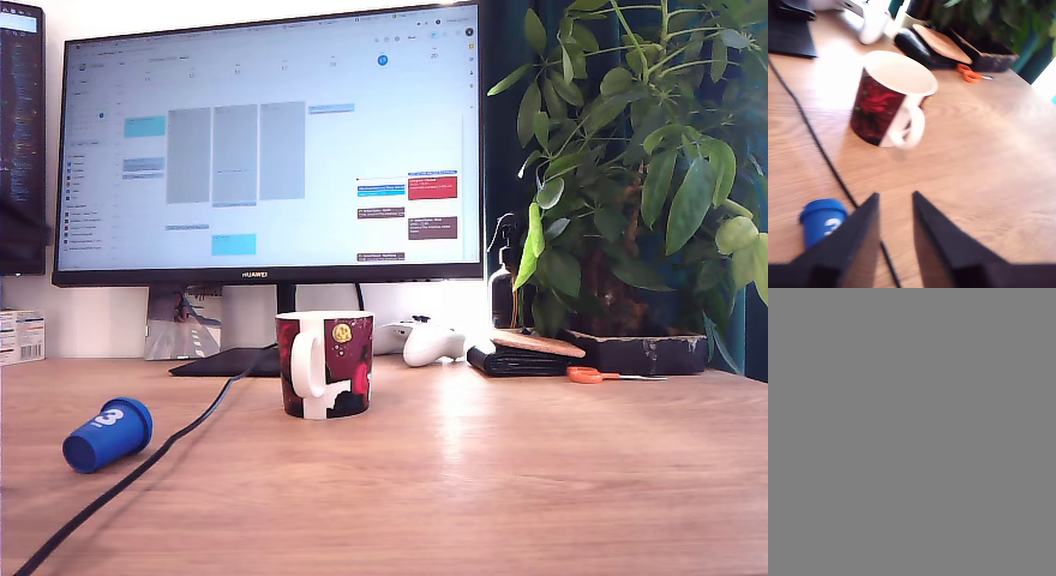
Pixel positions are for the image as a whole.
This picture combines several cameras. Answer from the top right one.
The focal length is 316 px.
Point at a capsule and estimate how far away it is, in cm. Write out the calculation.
Pixel: (823, 220)
Edge pixels: (804, 229), (841, 203)
Span in the image = sqrt((841 - 804)^2 + (229 - 203)^2) = 45 px
True span: about 3.2 cm
Depth = focal length * true span / span in the image = 316 * 3.2 / 45 = 22.5 cm
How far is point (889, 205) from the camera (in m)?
0.300
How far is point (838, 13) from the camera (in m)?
0.624
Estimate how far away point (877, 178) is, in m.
0.321
